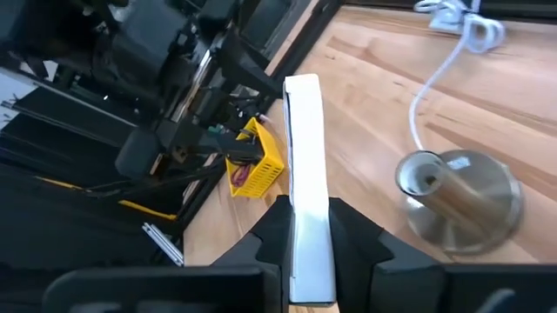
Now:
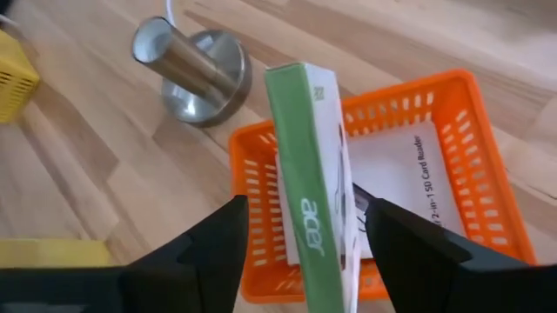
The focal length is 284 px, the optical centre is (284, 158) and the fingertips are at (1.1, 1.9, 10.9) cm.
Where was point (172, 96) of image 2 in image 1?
[411, 211]
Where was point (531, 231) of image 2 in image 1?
out of view
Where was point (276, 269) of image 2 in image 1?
out of view
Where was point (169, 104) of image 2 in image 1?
[407, 218]
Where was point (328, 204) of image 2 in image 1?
out of view
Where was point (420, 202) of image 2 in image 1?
out of view
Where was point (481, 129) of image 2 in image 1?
out of view
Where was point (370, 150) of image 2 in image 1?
out of view
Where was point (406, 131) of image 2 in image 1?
out of view
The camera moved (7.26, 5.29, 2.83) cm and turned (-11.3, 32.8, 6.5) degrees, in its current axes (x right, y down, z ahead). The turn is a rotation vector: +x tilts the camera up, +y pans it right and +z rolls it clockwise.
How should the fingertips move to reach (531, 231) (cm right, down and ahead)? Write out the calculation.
Match in image 1: out of view, so can't triangulate
Estimated depth: about 17.4 cm
Right of the camera: about 15.3 cm
Down from the camera: about 4.6 cm
Offset = (right, down, depth) - fingertips = (15.3, 4.6, 17.4) - (1.1, 1.9, 10.9) = (14.2, 2.7, 6.5) cm
If I closed now, would that point be between the fingertips? no
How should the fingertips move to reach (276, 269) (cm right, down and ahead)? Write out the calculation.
Match in image 1: out of view, so can't triangulate
Estimated depth: about 20.0 cm
Right of the camera = (x - centre x) * depth / focal length = (276 - 284) * 20.0 / 284 = -0.6 cm
Down from the camera = (y - centre y) * depth / focal length = (269 - 158) * 20.0 / 284 = 7.8 cm
Offset = (right, down, depth) - fingertips = (-0.6, 7.8, 20.0) - (1.1, 1.9, 10.9) = (-1.7, 5.9, 9.1) cm
If I closed now, would that point be between the fingertips? no
